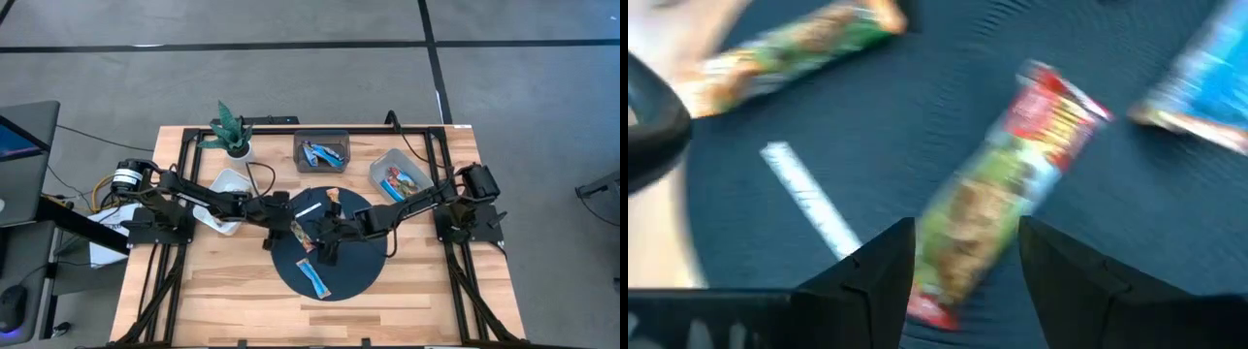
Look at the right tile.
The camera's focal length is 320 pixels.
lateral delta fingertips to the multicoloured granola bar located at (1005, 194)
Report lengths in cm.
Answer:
1.7 cm right.
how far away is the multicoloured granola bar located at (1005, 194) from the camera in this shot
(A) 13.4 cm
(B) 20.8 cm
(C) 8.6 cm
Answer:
(A)
